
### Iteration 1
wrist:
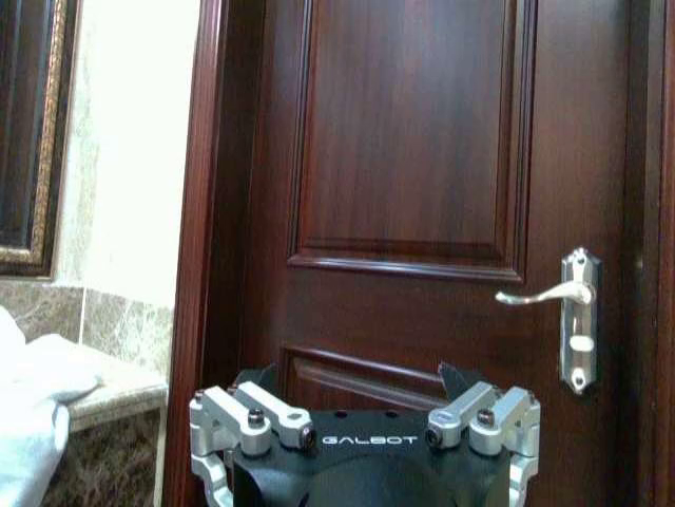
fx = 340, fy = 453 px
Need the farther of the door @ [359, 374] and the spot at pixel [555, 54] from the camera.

The door @ [359, 374].


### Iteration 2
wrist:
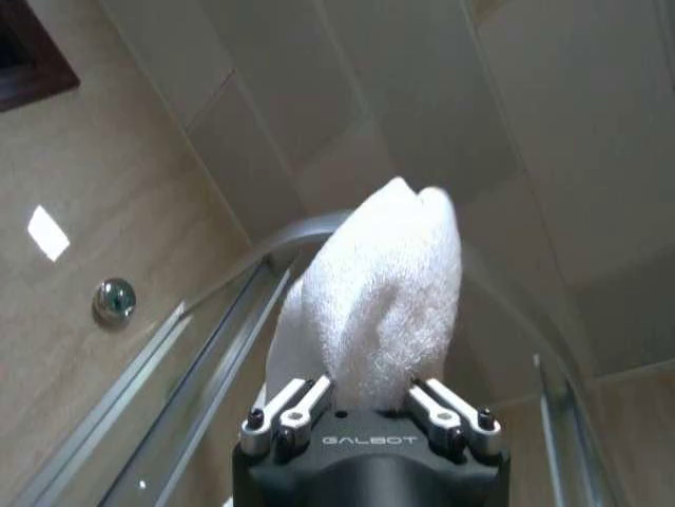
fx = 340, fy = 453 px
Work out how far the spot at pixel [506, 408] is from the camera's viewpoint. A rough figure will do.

118 cm.

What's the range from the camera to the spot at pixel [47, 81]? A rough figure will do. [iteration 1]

76 cm.

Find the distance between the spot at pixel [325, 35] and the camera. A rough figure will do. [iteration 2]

89 cm.

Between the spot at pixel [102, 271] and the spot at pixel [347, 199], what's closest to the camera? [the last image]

The spot at pixel [102, 271].

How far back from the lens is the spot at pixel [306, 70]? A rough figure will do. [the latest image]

94 cm.

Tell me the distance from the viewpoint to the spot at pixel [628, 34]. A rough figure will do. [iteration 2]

73 cm.

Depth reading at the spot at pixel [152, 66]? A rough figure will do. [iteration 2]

107 cm.

